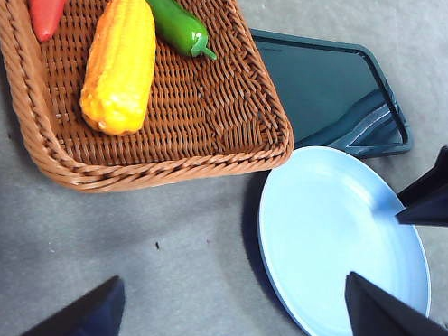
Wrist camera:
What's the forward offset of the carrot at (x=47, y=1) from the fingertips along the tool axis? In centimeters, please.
22.1 cm
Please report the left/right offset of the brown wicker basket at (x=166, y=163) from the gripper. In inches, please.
Left by 1.8 in
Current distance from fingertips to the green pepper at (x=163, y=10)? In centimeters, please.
29.9 cm
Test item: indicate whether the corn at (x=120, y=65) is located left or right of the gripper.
Left
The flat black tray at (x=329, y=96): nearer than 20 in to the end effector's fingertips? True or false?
True
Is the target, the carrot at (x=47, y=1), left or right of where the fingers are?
Left
